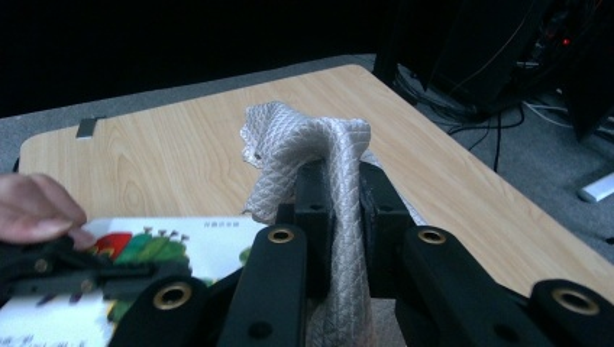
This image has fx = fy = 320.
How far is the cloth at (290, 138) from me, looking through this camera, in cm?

Around 10 centimetres.

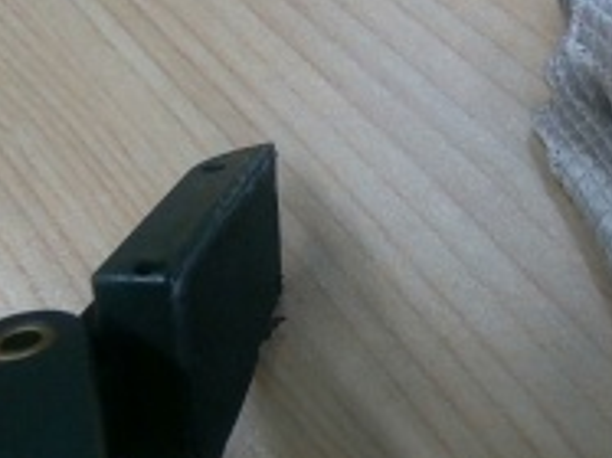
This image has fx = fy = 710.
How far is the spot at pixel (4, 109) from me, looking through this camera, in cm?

Around 13 centimetres.

